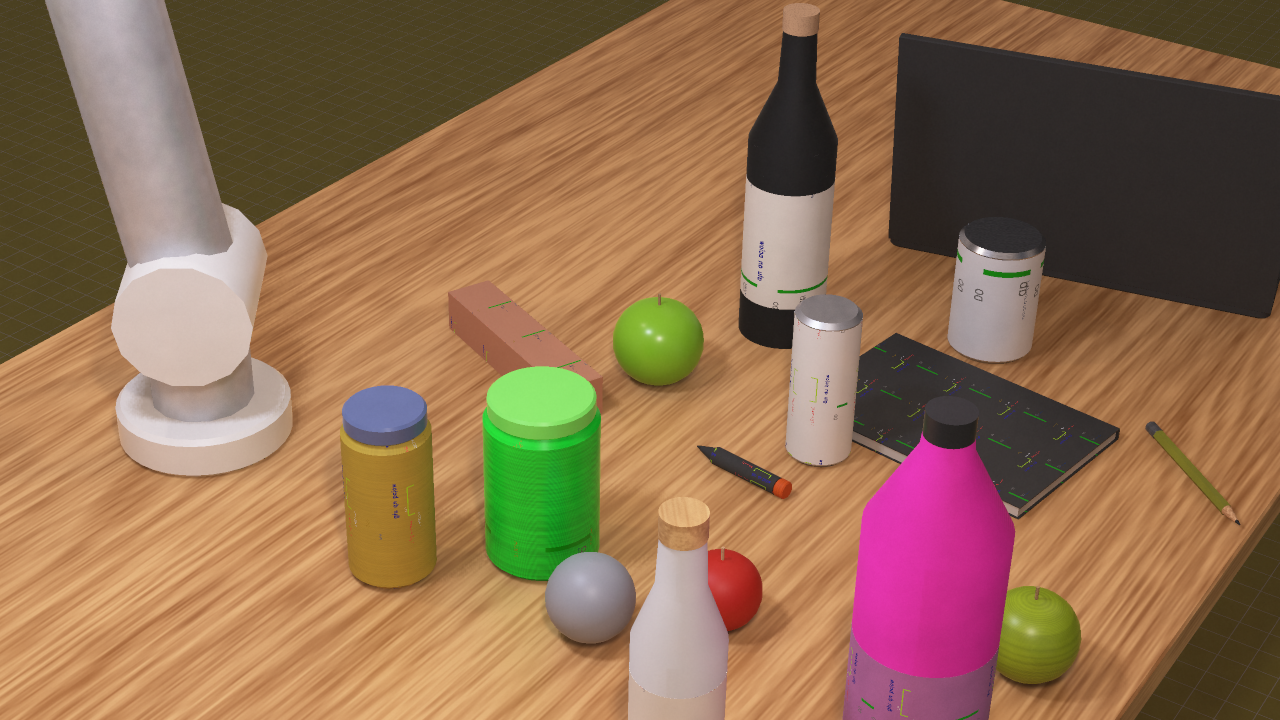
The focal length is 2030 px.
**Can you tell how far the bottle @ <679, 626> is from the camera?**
Roughly 4 ft.

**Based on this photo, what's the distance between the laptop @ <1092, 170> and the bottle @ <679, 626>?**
Roughly 3 ft.

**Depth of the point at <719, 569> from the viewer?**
Roughly 5 ft.

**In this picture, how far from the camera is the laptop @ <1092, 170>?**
Roughly 6 ft.

